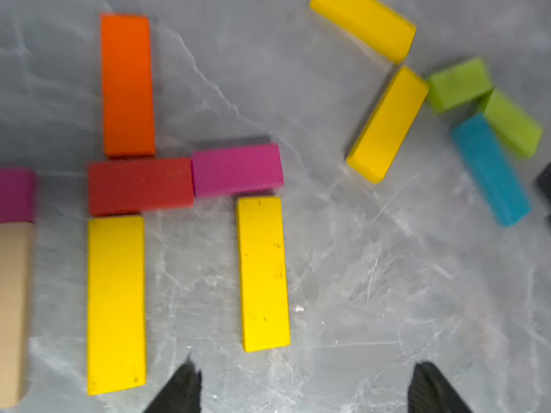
**Determine the length of the orange block @ (126, 31).
(a) 89 mm
(b) 141 mm**
(a) 89 mm

**How long does the pink block @ (233, 170) measure from end to end?
(a) 23 mm
(b) 36 mm
(c) 58 mm**
(c) 58 mm

**Range to the orange block @ (126, 31)?
(a) 664 mm
(b) 253 mm
(c) 410 mm
(d) 156 mm**
(b) 253 mm

